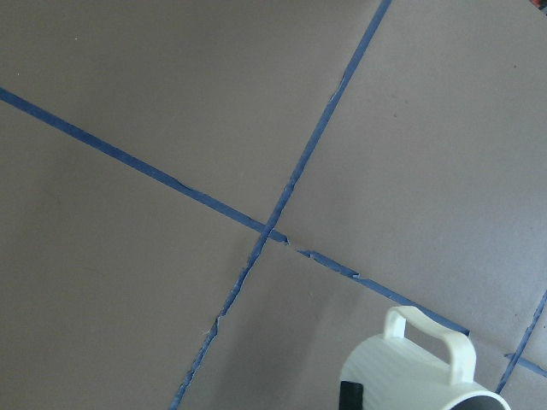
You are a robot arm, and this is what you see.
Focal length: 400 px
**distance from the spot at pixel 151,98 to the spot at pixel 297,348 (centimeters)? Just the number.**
31.6

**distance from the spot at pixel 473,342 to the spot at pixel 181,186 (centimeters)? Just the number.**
42.0

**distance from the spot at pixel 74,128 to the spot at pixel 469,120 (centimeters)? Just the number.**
44.2

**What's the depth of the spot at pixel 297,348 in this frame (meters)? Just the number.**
0.459

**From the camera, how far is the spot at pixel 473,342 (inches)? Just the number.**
20.4

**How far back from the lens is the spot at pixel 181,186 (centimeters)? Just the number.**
40.9

